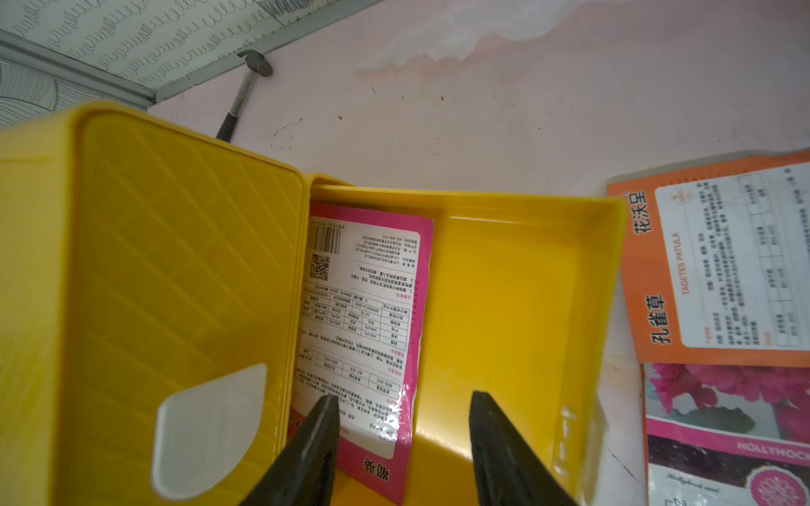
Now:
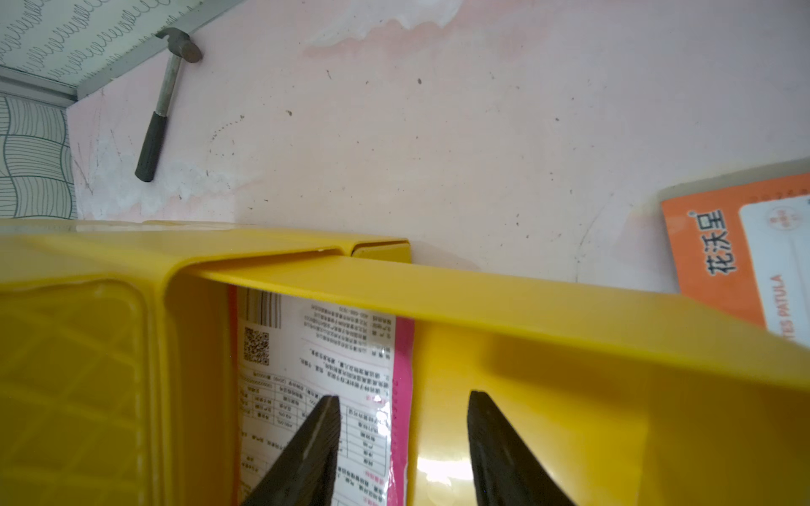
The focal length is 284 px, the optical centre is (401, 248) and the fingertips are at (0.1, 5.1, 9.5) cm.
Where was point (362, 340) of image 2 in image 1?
[397, 255]
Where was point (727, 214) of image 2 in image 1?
[647, 193]
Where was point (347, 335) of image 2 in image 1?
[387, 253]
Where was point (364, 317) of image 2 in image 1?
[399, 240]
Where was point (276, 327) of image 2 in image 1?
[335, 253]
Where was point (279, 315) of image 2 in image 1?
[338, 244]
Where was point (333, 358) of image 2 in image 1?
[375, 270]
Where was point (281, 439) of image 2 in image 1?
[331, 334]
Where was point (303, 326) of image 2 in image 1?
[355, 250]
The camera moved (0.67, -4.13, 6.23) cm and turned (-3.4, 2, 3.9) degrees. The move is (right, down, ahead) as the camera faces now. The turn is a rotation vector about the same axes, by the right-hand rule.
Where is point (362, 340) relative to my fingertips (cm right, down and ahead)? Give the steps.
In image 1: (397, 255)
Lens distortion: small
With the camera's turn undone = (397, 255) rotated by (3.4, -2, -3.9) degrees = (387, 239)
Shift in y = 239 − 340 = -101 px
Pixels from centre = 239 − 248 = -9 px
Depth = (focal length × move down − pixels from centre × move ahead) / shift = (284 × (-4.13) − (-9) × 6.23) / (-101) = (-1172.92 − (-56.07)) / (-101) = -1116.85 / (-101) = 11.1 cm
Right of the camera ≈ -1.5 cm
Down from the camera ≈ 3.3 cm
Offset = (right, down, depth) − fingertips = (-1.5, 3.3, 11.1) − (0.1, 5.1, 9.5) = (-1.6, -1.8, 1.6) cm
Between the fingers? no
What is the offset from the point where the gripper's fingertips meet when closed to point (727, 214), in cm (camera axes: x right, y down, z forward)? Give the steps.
In image 1: (647, 193)
Lens distortion: small
With the camera's turn undone = (647, 193) rotated by (3.4, -2, -3.9) degrees = (629, 161)
Shift in x = 629 − 727 = -98 px
Pixels from centre = 629 − 401 = 228 px
Depth = (focal length × move right − pixels from centre × move ahead) / shift = (284 × 0.67 − 228 × 6.23) / (-98) = (190.28 − 1420.44) / (-98) = -1230.16 / (-98) = 12.6 cm
Right of the camera = (x − centre x) × depth / focal length = (727 − 401) × 12.6 / 284 = 14.5 cm
Down from the camera = (y − centre y) × depth / focal length = (214 − 248) × 12.6 / 284 = -1.5 cm
Offset = (right, down, depth) − fingertips = (14.5, -1.5, 12.6) − (0.1, 5.1, 9.5) = (14.4, -6.6, 3.1) cm
Between the fingers? no
